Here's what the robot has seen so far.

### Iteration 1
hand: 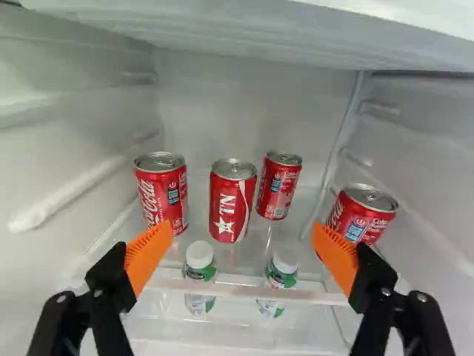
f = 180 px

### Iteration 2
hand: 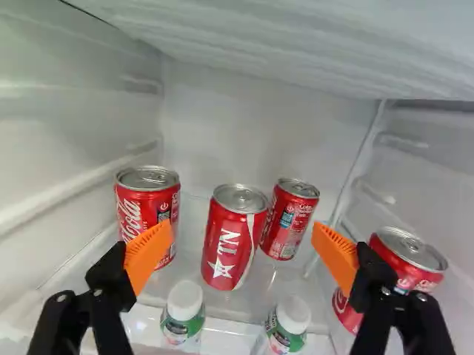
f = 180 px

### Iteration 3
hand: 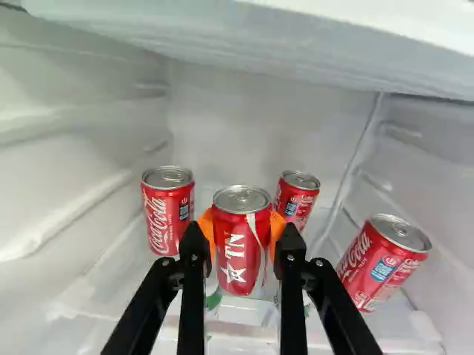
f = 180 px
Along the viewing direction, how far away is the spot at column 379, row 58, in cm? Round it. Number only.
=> 9
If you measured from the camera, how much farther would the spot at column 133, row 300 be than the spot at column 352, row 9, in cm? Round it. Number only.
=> 4
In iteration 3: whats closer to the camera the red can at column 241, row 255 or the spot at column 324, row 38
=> spot at column 324, row 38
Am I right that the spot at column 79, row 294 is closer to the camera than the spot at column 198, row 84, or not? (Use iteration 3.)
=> yes
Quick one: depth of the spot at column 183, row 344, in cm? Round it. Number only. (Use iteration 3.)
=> 8
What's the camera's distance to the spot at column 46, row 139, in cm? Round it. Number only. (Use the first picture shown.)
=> 15
